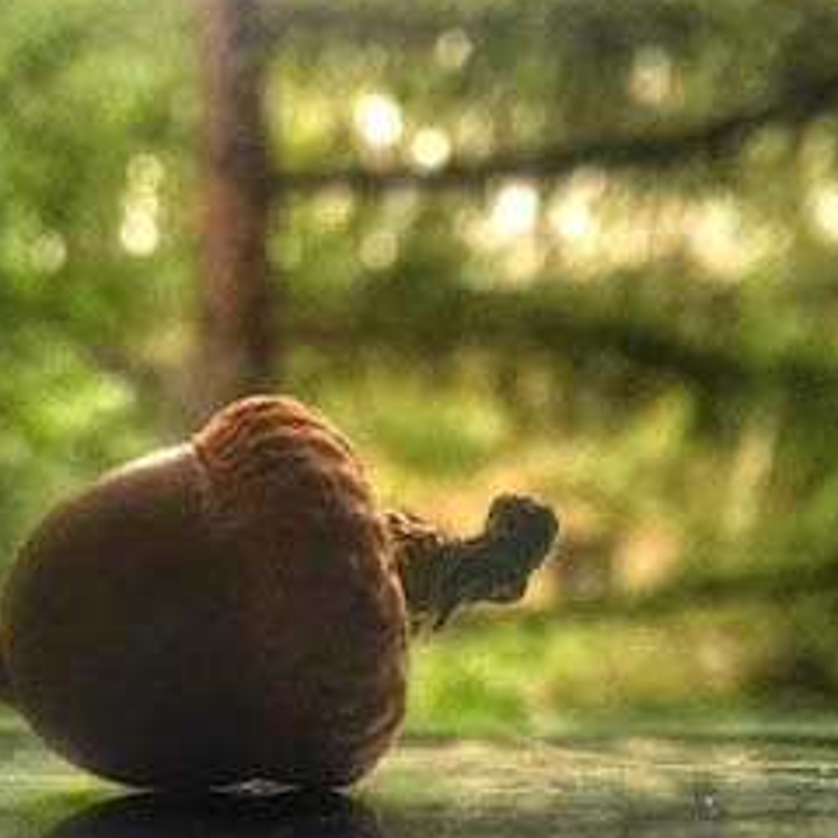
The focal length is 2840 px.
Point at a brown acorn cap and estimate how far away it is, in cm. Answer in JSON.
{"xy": [312, 588], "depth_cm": 14.1}
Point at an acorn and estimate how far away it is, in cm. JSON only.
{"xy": [235, 605], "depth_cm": 14.1}
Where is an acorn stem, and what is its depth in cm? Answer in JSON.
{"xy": [469, 556], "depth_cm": 15.4}
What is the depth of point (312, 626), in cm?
14.2
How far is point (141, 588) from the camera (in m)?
0.14
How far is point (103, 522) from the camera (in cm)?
14.4
